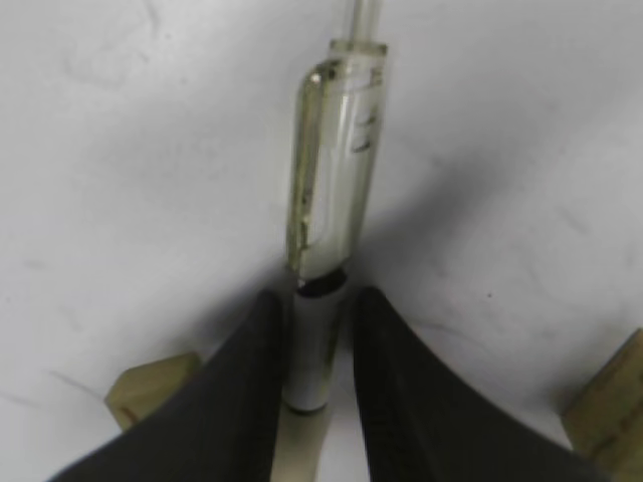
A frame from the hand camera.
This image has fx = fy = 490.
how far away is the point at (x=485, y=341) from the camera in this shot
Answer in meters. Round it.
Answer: 0.12
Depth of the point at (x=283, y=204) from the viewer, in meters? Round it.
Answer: 0.11
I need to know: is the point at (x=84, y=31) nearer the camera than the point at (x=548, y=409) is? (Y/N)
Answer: Y.
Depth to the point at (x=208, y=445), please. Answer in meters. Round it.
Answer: 0.06
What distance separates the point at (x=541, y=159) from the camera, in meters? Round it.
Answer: 0.10
